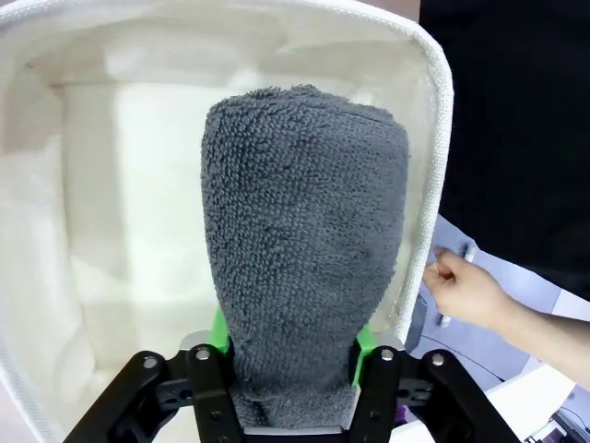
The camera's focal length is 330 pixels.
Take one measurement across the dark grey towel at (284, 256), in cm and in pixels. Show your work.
Physical size ≈ 5.7 cm
Endpoints: (209, 256), (396, 256)
Size in pixels = 396 − 209 = 187 px
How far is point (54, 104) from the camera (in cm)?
16.6
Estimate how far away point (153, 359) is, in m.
0.10
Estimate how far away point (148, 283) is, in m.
0.24
